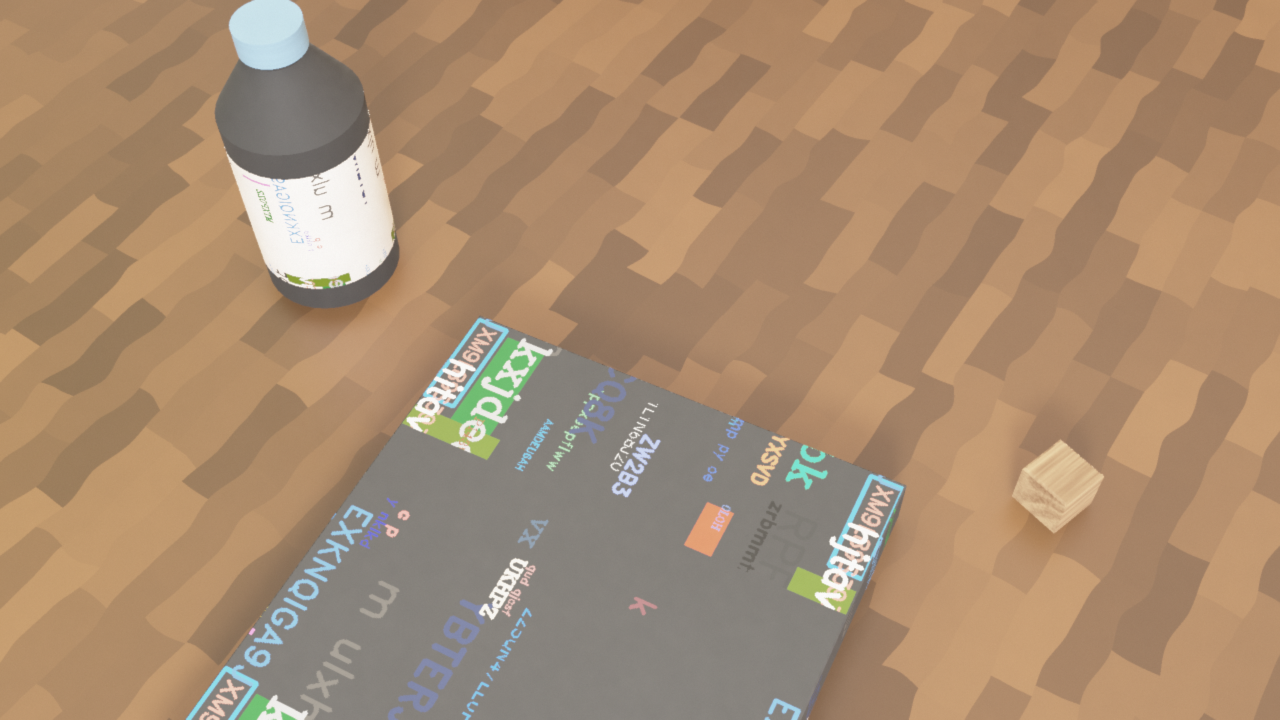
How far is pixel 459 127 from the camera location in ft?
2.428

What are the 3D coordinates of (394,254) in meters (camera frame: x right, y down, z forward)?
(-0.120, -0.052, 0.674)

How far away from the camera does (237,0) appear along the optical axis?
807 mm

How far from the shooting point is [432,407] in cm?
59.7

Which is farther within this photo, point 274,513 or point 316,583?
point 274,513

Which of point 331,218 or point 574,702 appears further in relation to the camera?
point 331,218

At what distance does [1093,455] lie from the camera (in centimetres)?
60.9

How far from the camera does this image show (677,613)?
1.759ft

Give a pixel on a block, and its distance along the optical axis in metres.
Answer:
(1057,486), 0.572 metres

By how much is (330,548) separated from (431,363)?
0.119 metres

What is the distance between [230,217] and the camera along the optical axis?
70.3cm

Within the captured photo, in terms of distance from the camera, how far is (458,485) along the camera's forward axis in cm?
57.2

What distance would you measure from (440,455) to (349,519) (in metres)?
0.046

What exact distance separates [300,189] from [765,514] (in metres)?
0.245

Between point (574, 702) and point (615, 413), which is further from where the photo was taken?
point (615, 413)

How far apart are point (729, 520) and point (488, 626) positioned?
0.348 feet

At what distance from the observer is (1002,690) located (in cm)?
54.4

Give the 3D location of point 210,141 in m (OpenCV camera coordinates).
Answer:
(-0.230, -0.117, 0.736)
